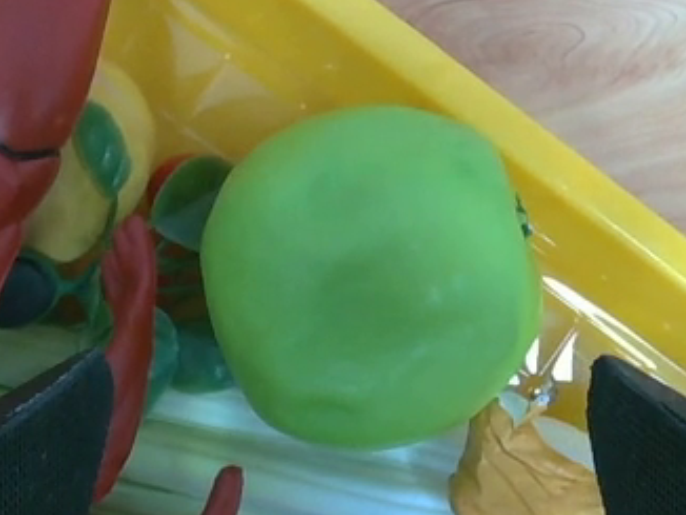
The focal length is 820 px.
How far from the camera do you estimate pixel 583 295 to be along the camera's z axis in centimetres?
25.4

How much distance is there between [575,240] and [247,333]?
0.100 m

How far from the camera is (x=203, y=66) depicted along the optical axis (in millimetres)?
252

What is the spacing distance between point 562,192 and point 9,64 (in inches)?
5.08

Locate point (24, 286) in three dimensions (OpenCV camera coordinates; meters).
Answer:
(-0.077, 0.007, 0.198)

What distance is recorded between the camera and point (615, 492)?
122 millimetres

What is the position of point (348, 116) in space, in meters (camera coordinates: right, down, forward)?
(0.001, -0.030, 0.177)

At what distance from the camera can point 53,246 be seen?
7.87 inches

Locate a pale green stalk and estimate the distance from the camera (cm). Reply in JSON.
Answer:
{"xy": [301, 490], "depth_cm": 21.2}

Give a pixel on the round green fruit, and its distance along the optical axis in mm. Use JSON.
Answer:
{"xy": [367, 274], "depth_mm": 162}

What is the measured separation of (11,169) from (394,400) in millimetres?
91

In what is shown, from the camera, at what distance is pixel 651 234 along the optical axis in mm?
203

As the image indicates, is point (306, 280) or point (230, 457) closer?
point (306, 280)

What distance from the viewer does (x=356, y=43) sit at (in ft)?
0.649

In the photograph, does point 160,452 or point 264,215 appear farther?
point 160,452

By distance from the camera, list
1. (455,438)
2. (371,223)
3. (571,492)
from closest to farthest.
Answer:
(371,223), (571,492), (455,438)

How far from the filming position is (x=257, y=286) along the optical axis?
0.167 m

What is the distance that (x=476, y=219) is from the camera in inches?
6.60

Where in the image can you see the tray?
(510, 156)

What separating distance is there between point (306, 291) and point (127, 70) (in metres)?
0.116
